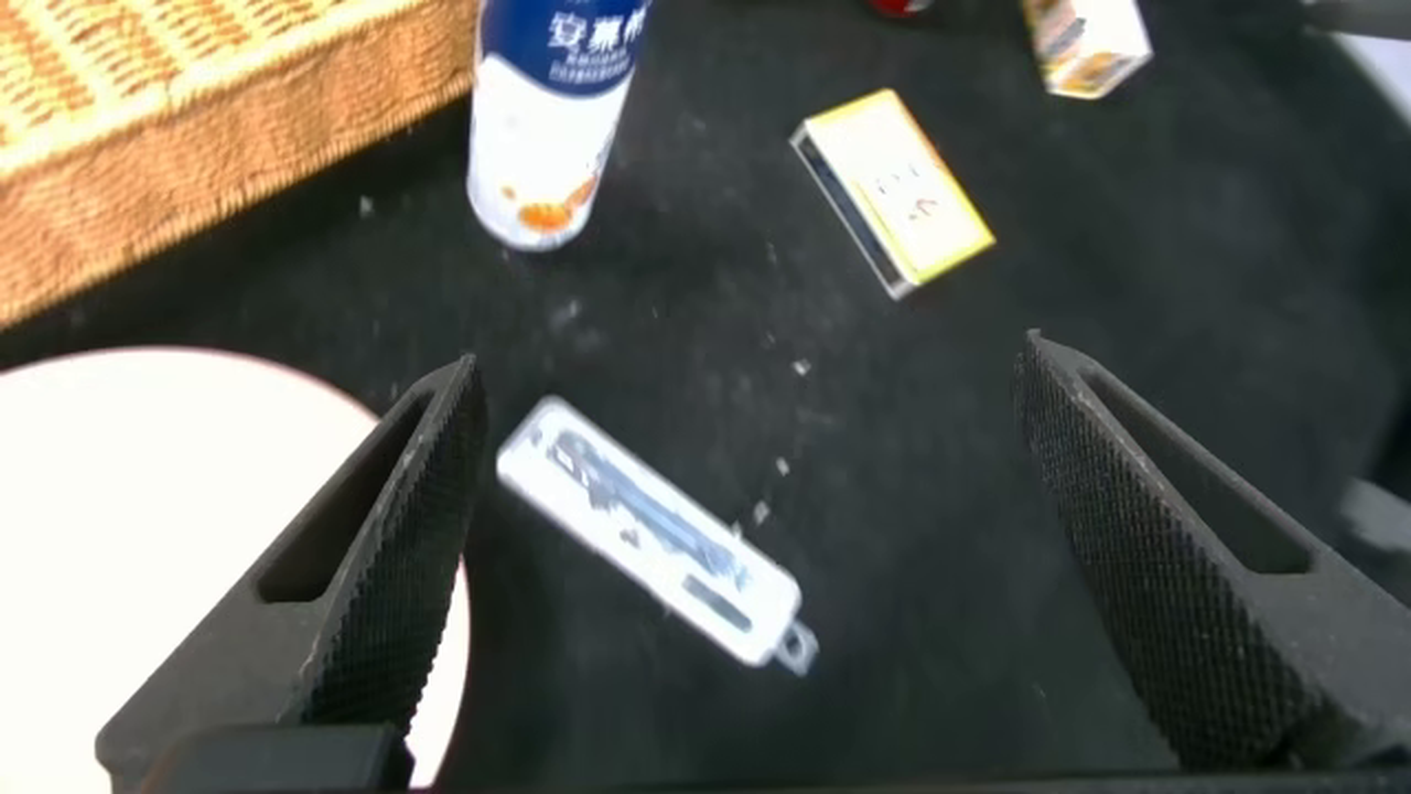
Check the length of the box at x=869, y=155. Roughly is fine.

Maybe 10 cm.

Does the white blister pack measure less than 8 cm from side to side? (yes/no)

Yes

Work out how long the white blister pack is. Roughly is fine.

I'd say 15 cm.

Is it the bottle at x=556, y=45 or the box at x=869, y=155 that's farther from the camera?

the box

